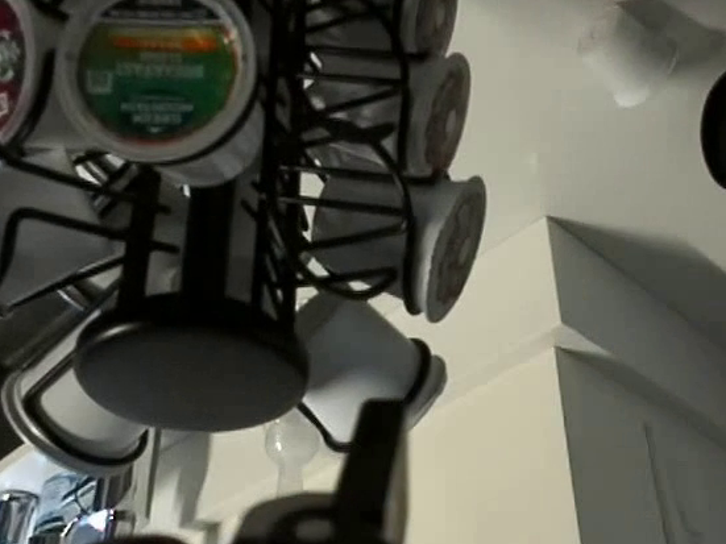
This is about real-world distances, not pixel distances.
est. distance the spot at pixel 565,219 to the spot at pixel 527,473: 8 in
est. distance the spot at pixel 374,239 to the spot at pixel 696,24: 14 in
est. distance the spot at pixel 356,466 to the spot at pixel 539,457: 22 in
estimated depth of the spot at pixel 696,24: 23 in
shallower of the spot at pixel 565,219 and the spot at pixel 374,239: the spot at pixel 374,239
the spot at pixel 356,466 z distance from camera: 5 in
depth to the spot at pixel 527,473: 27 in
